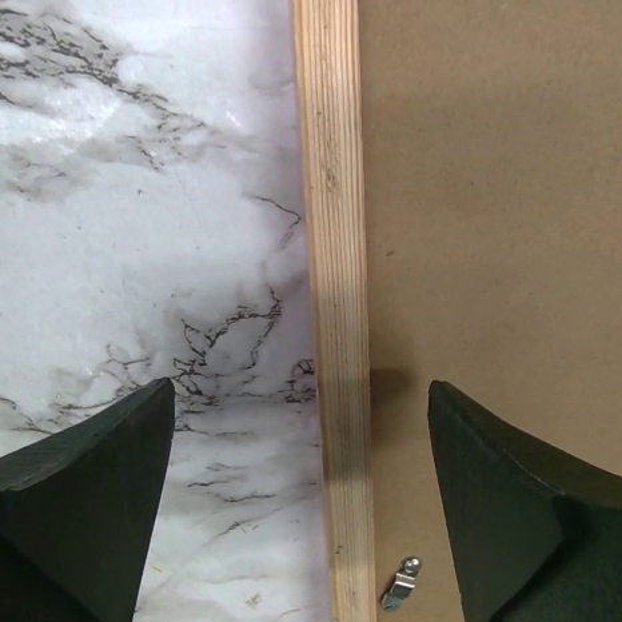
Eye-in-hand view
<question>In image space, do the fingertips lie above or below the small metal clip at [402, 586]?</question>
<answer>above</answer>
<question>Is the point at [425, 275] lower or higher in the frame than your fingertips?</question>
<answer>higher</answer>
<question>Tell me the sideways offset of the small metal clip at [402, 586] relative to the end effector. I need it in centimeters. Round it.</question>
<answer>3 cm right</answer>
